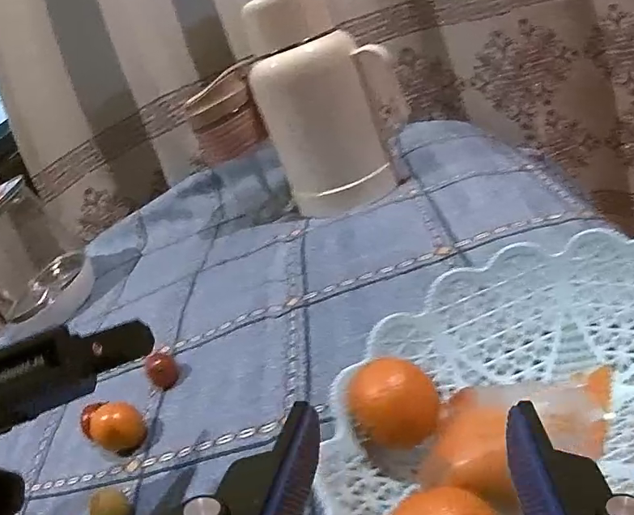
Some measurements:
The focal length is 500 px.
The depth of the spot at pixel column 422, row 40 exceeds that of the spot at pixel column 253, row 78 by 19 centimetres.
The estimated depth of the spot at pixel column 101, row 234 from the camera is 72 centimetres.
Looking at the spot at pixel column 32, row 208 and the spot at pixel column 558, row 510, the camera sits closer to the spot at pixel column 558, row 510.
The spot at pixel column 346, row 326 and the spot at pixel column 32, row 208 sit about 49 centimetres from each other.
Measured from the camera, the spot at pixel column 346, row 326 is 35 centimetres away.
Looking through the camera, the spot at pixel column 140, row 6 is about 62 centimetres away.
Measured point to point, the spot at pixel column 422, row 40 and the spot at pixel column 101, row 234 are 56 centimetres apart.
